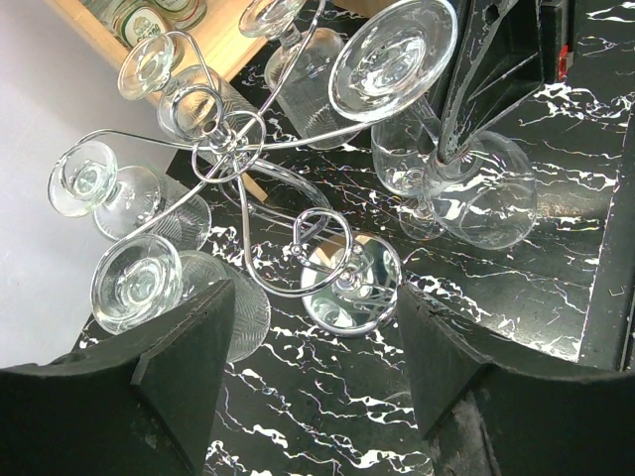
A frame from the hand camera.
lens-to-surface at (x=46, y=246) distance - 0.58 m
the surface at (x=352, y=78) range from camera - 0.21 m
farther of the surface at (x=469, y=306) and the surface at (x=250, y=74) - The surface at (x=250, y=74)
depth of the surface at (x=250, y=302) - 0.28 m
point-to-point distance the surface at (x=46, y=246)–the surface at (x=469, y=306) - 0.61 m
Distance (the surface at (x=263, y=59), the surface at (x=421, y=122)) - 0.62 m
